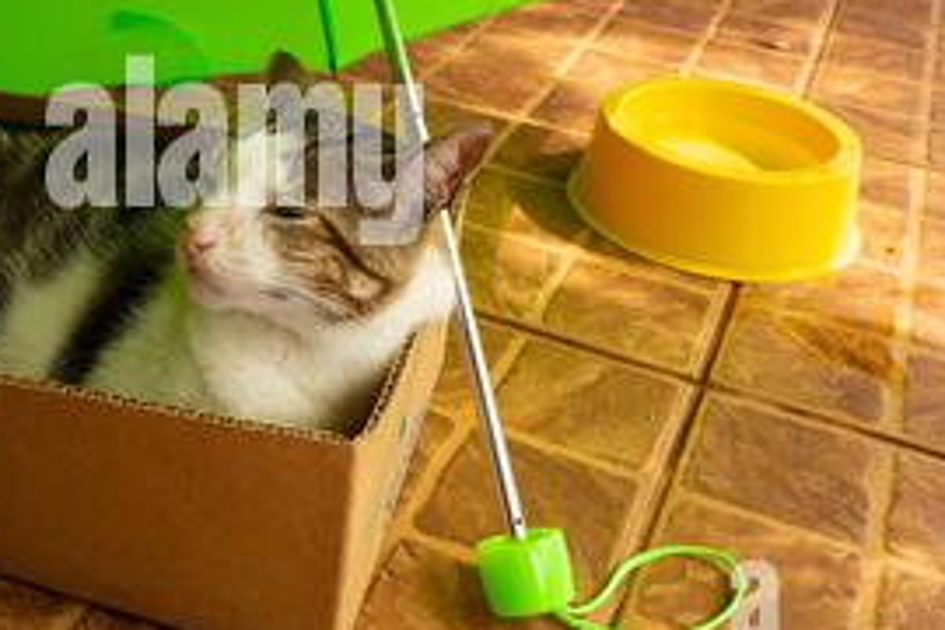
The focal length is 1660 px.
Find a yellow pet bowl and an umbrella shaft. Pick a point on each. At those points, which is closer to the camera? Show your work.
Yellow pet bowl: pixel (722, 180), depth: about 100.8 cm
Umbrella shaft: pixel (418, 117), depth: about 80.6 cm
Depths: 80.6 < 100.8
Closer: umbrella shaft
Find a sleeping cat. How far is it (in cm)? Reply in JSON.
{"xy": [110, 271], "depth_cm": 85.0}
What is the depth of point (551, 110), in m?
1.25
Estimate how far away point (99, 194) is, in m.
0.89
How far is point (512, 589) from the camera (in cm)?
75.6
